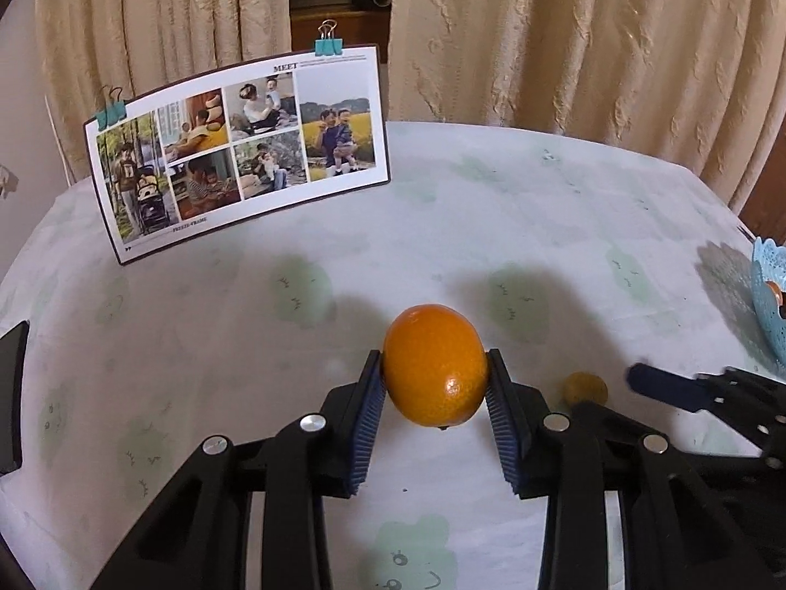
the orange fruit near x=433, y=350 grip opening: 1.4 inches
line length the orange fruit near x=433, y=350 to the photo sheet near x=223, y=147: 10.4 inches
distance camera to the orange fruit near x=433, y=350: 4.2 inches
